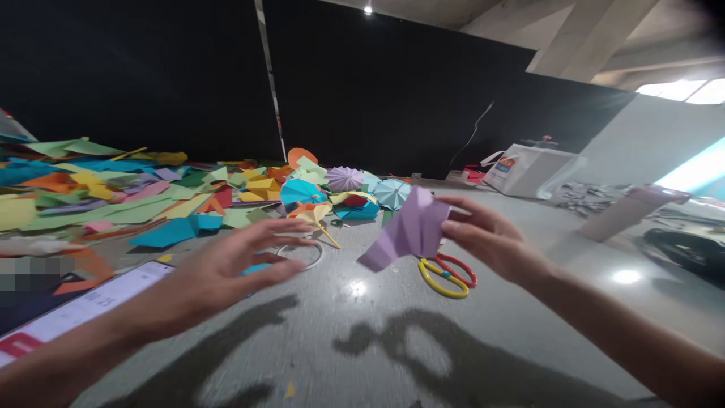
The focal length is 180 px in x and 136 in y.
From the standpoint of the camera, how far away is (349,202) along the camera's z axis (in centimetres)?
53.1

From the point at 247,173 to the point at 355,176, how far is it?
0.335m

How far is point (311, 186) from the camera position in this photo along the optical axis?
475mm

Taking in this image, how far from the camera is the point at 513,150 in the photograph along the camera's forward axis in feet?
2.601

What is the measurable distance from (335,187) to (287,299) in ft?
1.219

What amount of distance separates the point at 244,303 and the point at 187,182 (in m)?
0.558

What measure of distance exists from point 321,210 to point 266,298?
8.16 inches

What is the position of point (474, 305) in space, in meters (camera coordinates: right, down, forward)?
(0.171, 0.228, 0.303)

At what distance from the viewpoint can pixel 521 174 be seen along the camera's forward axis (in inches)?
30.59

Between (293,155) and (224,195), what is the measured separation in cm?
28.0

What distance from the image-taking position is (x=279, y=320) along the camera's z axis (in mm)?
246

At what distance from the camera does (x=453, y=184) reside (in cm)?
89.0

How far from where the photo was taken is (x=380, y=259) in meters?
0.202

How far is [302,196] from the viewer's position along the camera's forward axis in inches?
16.57

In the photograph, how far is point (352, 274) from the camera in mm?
328

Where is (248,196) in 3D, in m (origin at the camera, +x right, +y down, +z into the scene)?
(-0.341, -0.020, 0.510)

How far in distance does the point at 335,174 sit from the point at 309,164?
9.5 centimetres

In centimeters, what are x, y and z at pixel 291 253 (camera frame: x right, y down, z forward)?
(-15.5, 13.5, 35.4)
